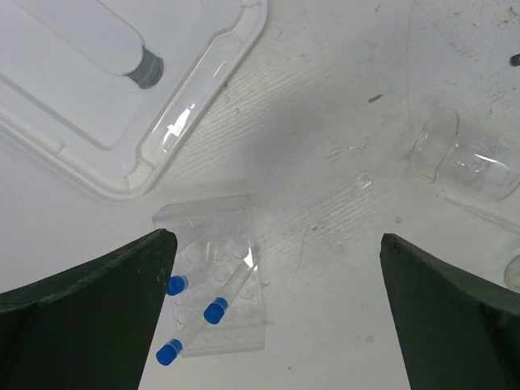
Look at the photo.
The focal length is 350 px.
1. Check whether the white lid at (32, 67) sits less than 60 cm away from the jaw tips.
yes
